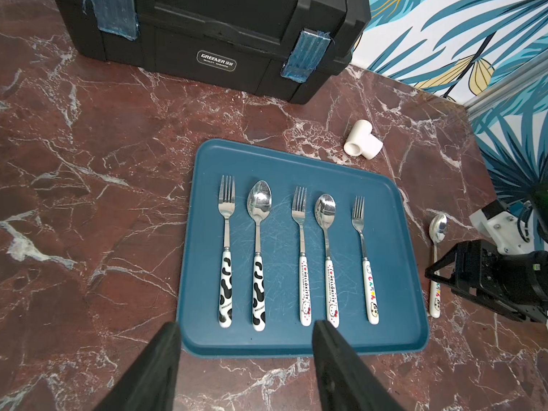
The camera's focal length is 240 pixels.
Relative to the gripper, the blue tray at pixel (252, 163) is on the right.
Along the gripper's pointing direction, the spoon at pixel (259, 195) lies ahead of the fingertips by ten inches.
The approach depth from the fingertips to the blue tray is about twelve inches.
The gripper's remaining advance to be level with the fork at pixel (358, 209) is twelve inches.
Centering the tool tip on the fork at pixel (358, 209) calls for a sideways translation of eight inches right.
